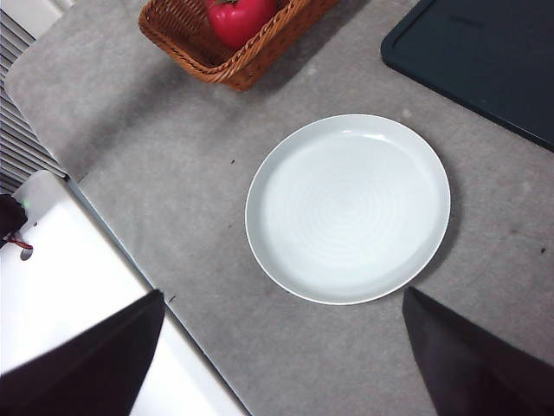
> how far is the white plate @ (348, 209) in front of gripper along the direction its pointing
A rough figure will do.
0.23 meters
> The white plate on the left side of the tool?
no
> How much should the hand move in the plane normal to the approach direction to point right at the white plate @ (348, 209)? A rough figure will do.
right by 0.06 meters, then down by 0.06 meters
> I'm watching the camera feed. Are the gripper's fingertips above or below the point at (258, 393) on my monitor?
above
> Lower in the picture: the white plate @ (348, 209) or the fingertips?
the fingertips
